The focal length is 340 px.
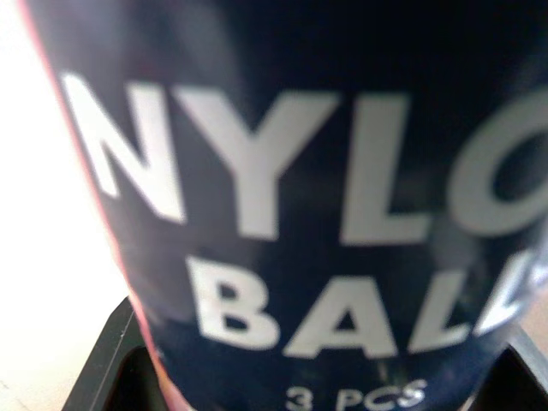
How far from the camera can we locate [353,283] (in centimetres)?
4.3

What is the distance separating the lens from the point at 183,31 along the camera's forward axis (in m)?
0.032

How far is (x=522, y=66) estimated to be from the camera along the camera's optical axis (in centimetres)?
3.2

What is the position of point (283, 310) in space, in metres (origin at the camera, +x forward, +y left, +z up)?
(0.047, -0.001, -0.015)

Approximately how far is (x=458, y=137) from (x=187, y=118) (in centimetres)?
2.9

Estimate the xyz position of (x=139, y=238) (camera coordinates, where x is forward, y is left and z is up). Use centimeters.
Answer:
(4.8, 1.9, -0.5)

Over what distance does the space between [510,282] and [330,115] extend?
3.8 cm

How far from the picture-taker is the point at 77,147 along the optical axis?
48 mm

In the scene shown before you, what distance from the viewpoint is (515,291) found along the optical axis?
0.051 meters

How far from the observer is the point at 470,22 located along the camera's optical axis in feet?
0.097

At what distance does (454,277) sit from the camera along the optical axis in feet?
0.147

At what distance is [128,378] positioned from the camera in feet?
0.199

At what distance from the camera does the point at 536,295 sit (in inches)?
2.37

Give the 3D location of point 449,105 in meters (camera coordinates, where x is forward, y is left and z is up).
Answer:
(0.033, -0.017, 0.010)

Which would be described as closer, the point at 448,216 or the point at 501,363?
the point at 448,216

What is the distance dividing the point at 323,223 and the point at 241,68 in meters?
0.019

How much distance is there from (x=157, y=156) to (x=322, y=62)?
0.022 metres

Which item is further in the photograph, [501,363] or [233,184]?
[501,363]

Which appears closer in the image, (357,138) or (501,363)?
(357,138)

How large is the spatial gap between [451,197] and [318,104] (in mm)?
19

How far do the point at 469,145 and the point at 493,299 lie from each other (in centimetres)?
2.8
